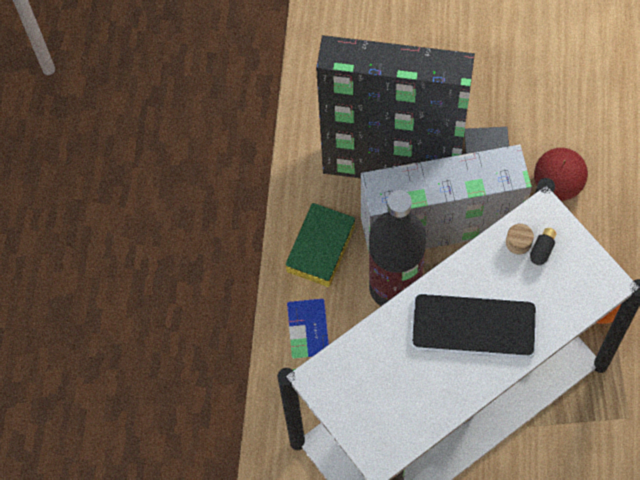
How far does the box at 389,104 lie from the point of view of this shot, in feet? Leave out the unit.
6
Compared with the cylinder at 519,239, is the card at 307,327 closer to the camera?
nope
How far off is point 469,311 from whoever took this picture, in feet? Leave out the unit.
6
